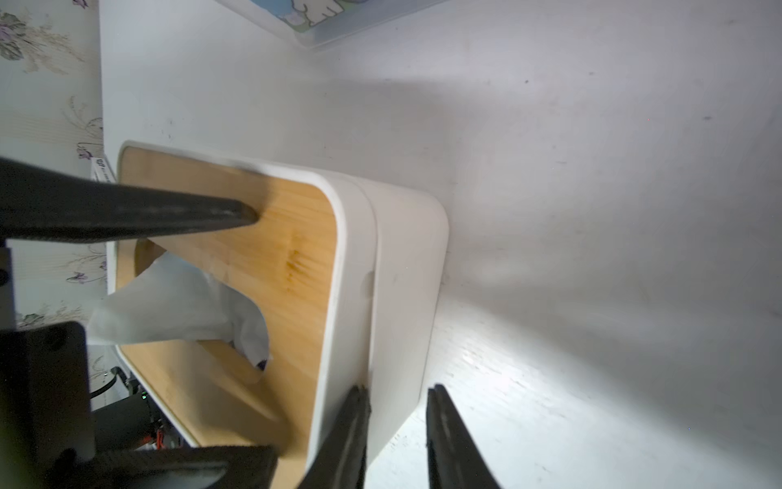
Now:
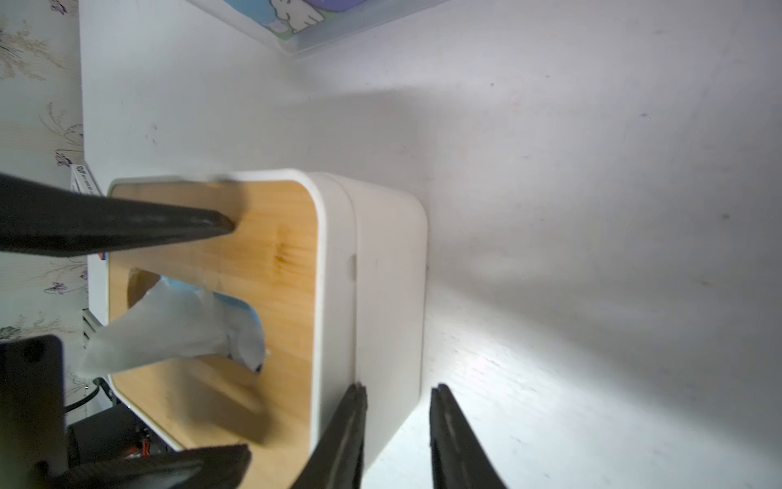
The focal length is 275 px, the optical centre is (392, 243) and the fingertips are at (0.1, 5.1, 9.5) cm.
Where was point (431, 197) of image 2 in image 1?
[455, 201]
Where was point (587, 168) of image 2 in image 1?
[634, 175]
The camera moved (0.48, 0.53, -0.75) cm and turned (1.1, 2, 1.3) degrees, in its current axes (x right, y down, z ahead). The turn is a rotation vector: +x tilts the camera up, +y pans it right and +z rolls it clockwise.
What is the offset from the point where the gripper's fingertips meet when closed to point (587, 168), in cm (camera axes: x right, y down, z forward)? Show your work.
Same point in image 1: (634, 175)
Lens distortion: small
Corrected for the turn = (634, 175) rotated by (-1.1, -2, -1.3) degrees = (615, 177)
Shift in x = 615 − 587 = 28 px
Pixels from centre = 615 − 392 = 223 px
Depth = (focal length × move right − pixels from centre × move ahead) / shift = (275 × 0.48 − 223 × (-0.75)) / 28 = (132 − (-167.25)) / 28 = 299.25 / 28 = 10.7 cm
Right of the camera ≈ 7.6 cm
Down from the camera ≈ -2.7 cm
From the fingertips = (right, down, depth) − fingertips = (7.6, -2.7, 10.7) − (0.1, 5.1, 9.5) = (7.5, -7.8, 1.2) cm
Between the fingers? no
